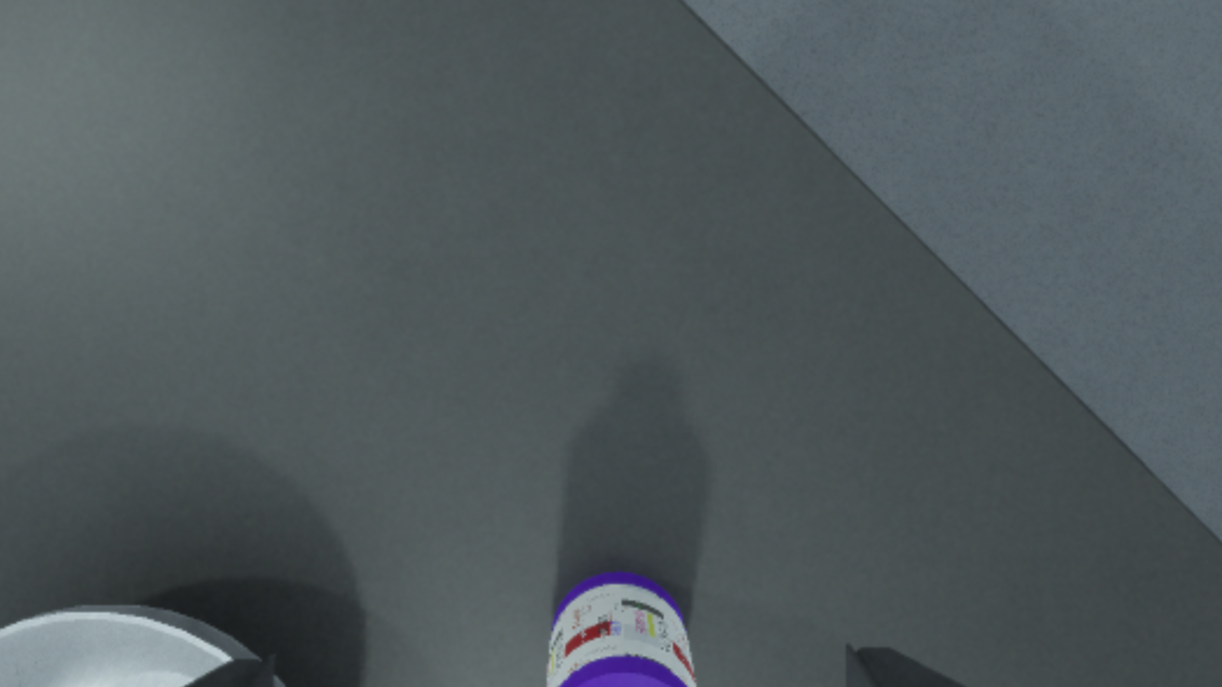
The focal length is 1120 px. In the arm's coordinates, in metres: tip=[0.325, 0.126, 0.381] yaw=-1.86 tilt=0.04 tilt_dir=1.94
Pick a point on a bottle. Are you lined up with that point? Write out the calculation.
Bottle: pixel (620, 674)
Where the gripper would land: (584, 295)
Gap right in the image ≈ 0.013 m
Gap up in the image ≈ -0.130 m
Image right, in the arm's axes = (cos(yaw), sin(yaw)) = (cos(-1.86), sin(-1.86)) = (-0.285, -0.958)
Image up, in the arm's axes = (-sin(yaw), cos(yaw)) = (0.958, -0.285)
Move = gap right × image right + gap up × image up = 0.013 × (-0.285, -0.958) + (-0.130) × (0.958, -0.285) = (-0.128, 0.025) m
New position = tip + move = (0.325, 0.126) + (-0.128, 0.025) = (0.197, 0.151) m
Length of the move = √((-0.128)² + 0.025²) = 0.130 m
Lined up (within 0.02 m)? 0.130 ≥ 0.02, so no
